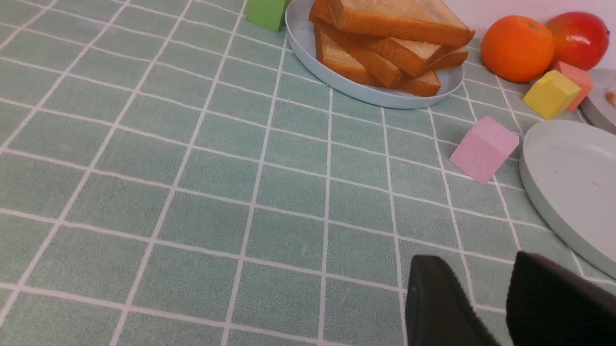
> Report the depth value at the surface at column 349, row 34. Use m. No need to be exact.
Looks like 0.39 metres.
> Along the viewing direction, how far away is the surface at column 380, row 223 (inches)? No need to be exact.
Maybe 11 inches.
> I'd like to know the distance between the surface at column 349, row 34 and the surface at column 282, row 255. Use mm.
Looks like 234 millimetres.
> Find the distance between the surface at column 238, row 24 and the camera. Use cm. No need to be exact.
Somewhere near 42 centimetres.
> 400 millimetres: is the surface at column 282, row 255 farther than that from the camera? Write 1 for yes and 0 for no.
0
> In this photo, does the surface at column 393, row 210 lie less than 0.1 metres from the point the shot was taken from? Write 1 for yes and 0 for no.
0
